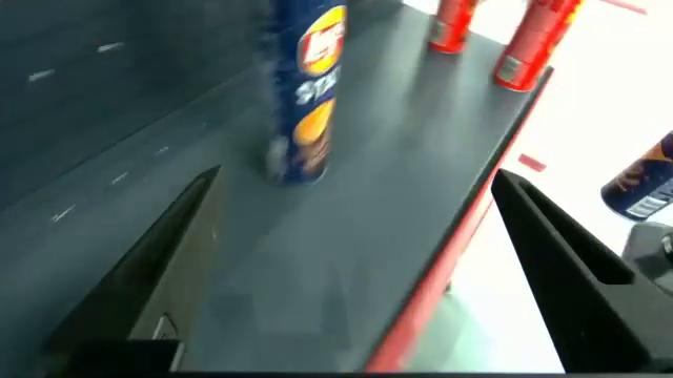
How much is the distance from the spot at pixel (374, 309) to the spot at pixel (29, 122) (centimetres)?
31.2cm

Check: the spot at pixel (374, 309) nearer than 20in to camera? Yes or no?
yes

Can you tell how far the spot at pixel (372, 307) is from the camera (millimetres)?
299mm

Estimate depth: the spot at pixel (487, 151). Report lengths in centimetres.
42.9cm

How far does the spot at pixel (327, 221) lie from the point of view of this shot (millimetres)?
353mm

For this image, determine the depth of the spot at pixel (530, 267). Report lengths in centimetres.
10.3cm

